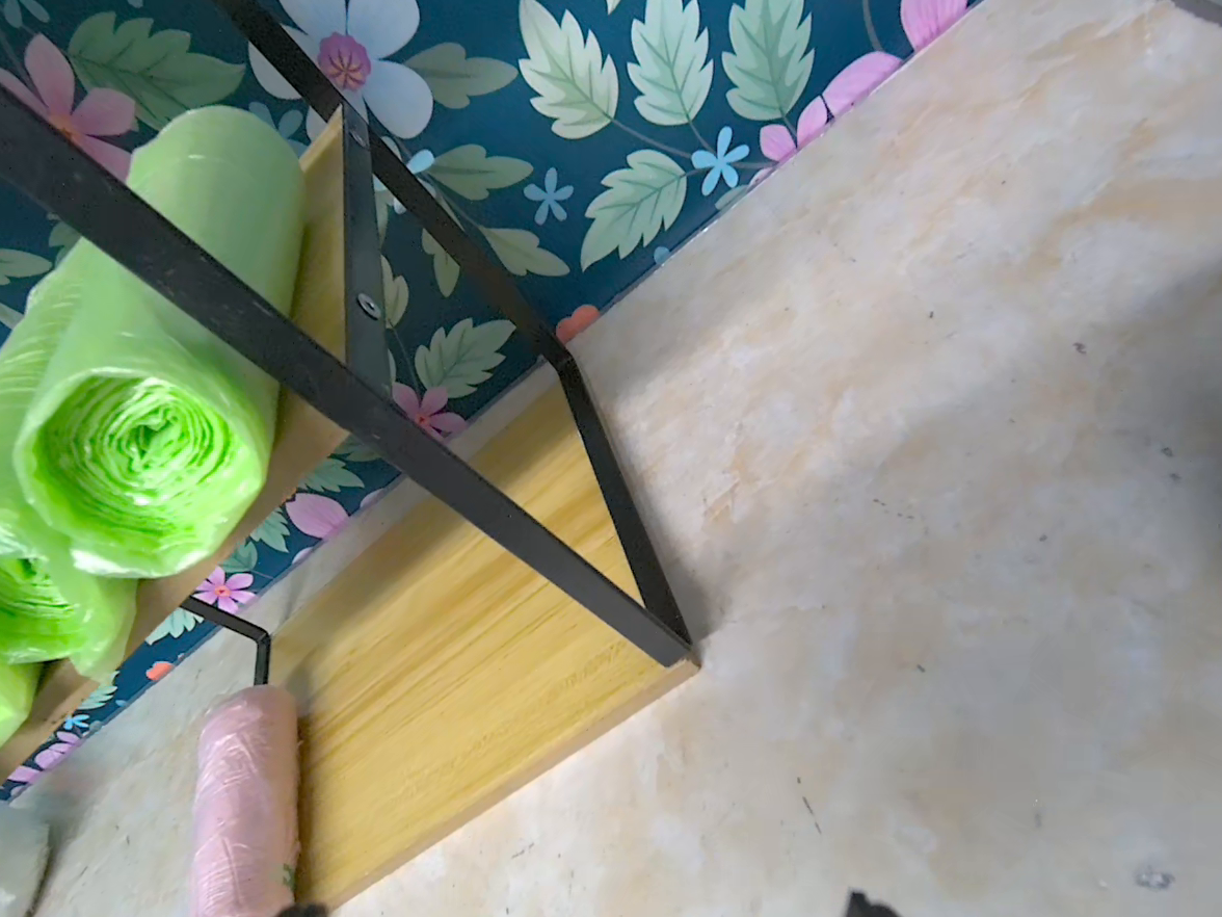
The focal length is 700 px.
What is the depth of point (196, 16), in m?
0.34
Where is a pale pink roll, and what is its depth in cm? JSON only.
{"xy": [243, 862], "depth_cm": 32.8}
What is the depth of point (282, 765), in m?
0.38
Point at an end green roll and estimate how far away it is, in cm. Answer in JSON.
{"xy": [147, 442], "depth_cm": 15.4}
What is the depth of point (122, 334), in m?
0.13
